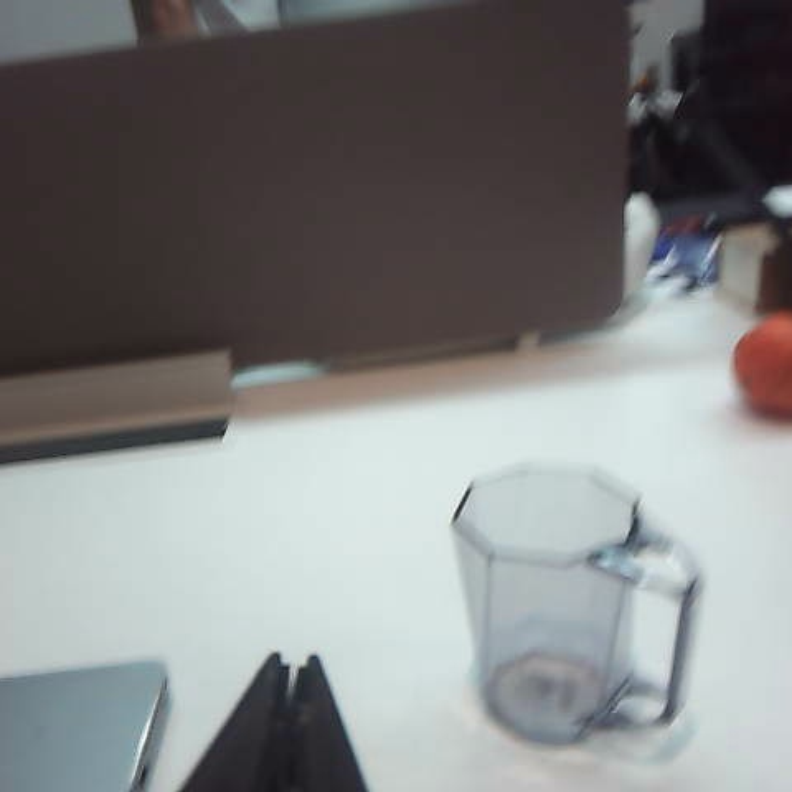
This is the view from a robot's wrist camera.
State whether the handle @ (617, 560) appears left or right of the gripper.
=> right
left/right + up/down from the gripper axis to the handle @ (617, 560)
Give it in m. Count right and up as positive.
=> (0.106, -0.131)
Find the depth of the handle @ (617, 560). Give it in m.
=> 0.299
